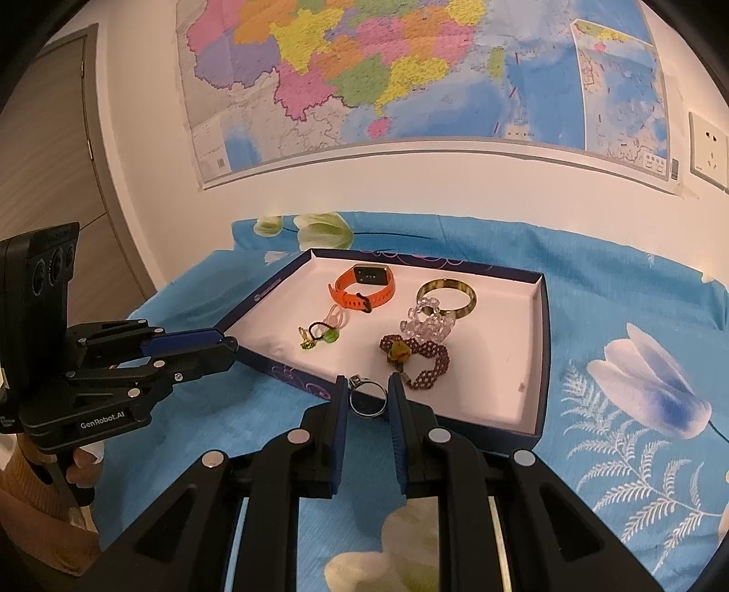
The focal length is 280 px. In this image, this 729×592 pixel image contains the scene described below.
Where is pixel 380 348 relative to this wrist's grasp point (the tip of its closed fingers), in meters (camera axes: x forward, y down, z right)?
(0.110, -0.008, 0.011)

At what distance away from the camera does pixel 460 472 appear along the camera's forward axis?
0.203 ft

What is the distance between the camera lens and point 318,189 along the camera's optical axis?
436 millimetres

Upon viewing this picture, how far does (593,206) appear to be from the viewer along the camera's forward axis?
0.246m

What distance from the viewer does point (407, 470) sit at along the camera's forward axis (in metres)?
0.069

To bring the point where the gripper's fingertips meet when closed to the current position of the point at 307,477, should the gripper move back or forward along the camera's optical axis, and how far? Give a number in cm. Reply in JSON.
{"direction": "back", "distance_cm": 6.3}

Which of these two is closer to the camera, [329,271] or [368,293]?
[368,293]

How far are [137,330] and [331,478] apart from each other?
0.175 m

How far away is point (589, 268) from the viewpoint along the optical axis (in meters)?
0.269

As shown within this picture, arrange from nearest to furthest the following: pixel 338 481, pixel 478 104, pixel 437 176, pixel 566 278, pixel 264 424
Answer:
1. pixel 338 481
2. pixel 264 424
3. pixel 478 104
4. pixel 566 278
5. pixel 437 176

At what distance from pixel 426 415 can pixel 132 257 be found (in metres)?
1.440

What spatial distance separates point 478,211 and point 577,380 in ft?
0.832

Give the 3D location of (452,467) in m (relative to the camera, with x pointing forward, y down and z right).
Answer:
(0.064, 0.041, 0.023)

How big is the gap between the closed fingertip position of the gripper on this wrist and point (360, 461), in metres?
0.069

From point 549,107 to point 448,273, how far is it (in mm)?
250

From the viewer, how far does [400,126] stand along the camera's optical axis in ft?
1.020

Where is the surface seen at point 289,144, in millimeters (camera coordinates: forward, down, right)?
(402, -292, -132)

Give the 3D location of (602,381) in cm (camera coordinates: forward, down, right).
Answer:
(16.2, 5.4, 19.2)

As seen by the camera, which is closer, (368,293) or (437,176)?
(368,293)

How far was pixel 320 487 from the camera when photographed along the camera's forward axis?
6.6 centimetres

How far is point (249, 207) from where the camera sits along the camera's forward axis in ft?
1.760

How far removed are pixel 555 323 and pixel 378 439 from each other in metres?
0.195

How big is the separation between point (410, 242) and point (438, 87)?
224mm

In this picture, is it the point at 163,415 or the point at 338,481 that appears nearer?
the point at 338,481

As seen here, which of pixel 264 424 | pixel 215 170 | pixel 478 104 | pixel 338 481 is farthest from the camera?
pixel 215 170

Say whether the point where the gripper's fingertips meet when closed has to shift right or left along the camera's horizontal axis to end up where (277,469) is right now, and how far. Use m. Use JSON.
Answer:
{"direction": "left", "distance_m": 0.025}

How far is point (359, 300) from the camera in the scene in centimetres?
28.0
